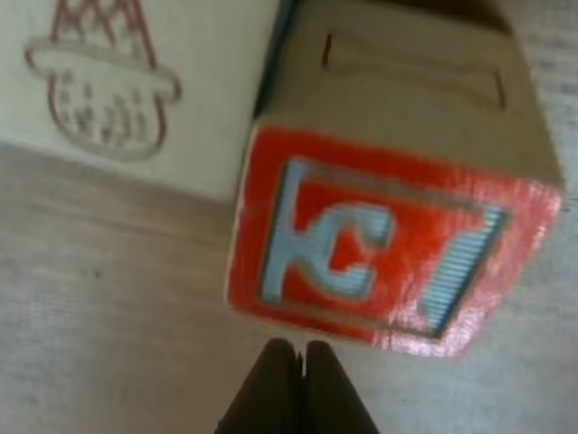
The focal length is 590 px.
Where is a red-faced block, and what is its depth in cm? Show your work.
Position in the image: (402, 186)
Edges: (250, 143), (553, 217)
Size in pixels = sqrt((553 - 250)^2 + (217 - 143)^2) = 312 px
Real size ≈ 3.0 cm
Depth = focal length * real size / size in pixels = 590 * 3.0 / 312 = 5.7 cm
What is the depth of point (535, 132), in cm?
6.1
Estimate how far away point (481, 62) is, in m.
0.069
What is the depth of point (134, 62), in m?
0.050
